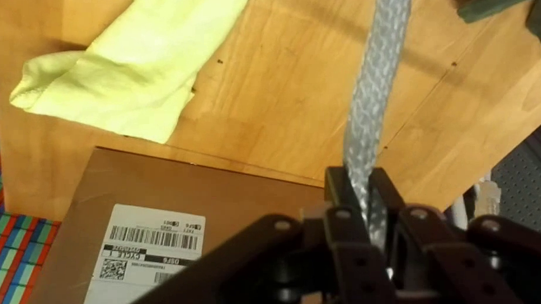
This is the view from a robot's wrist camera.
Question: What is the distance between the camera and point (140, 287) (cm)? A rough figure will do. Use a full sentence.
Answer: The z-distance from the camera to point (140, 287) is 43cm.

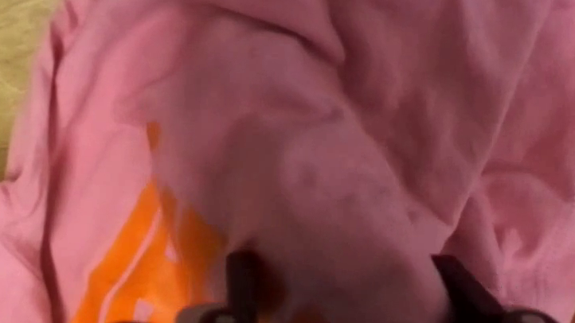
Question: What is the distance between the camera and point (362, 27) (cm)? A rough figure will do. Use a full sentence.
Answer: The z-distance from the camera to point (362, 27) is 20cm.

